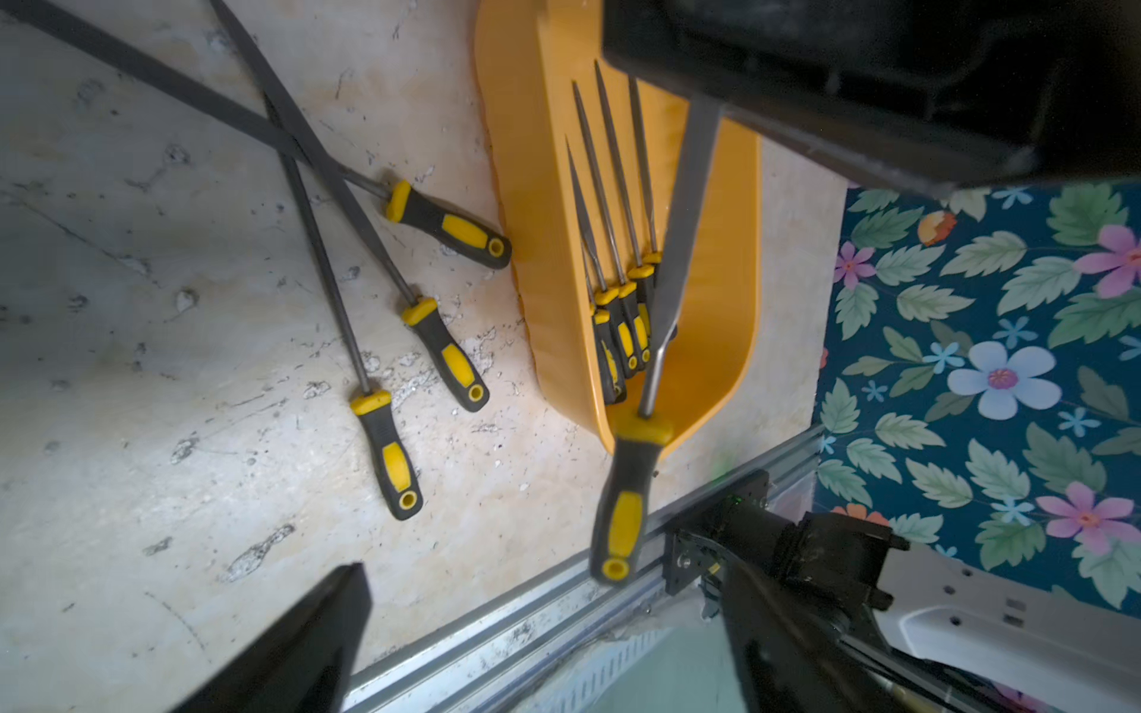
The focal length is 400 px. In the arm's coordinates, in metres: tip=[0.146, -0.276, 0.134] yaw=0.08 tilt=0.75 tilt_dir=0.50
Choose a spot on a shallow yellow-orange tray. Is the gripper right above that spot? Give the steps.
Shallow yellow-orange tray: at (536, 38)
Spot straight below the gripper: (391, 440)
Gap right in the picture: about 0.044 m
Gap up in the picture: about 0.146 m
Picture right, in the arm's axes = (cos(yaw), sin(yaw)) = (cos(0.08), sin(0.08)) = (0.997, 0.080)
Picture up, in the arm's axes = (-sin(yaw), cos(yaw)) = (-0.080, 0.997)
Move = gap right * picture right + gap up * picture up = 0.044 * (0.997, 0.080) + 0.146 * (-0.080, 0.997) = (0.032, 0.149) m
Goal = tip + move = (0.146, -0.276) + (0.032, 0.149) = (0.178, -0.127) m
Length of the move = sqrt(0.032^2 + 0.149^2) = 0.152 m
Lined up (within 0.02 m)? 0.152 >= 0.02, so no
